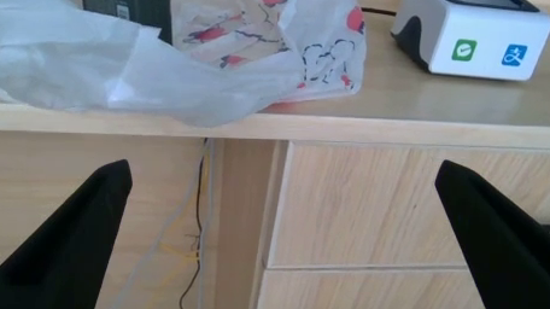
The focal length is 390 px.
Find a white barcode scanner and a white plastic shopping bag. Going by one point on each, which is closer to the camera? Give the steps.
White barcode scanner: at (470, 30), depth ≈ 31.9 cm
White plastic shopping bag: at (294, 58), depth ≈ 23.5 cm
Compare the depths: 23.5 < 31.9
Answer: white plastic shopping bag
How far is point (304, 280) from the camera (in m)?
0.369
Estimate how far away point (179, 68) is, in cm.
16.2
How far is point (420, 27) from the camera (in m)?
0.355
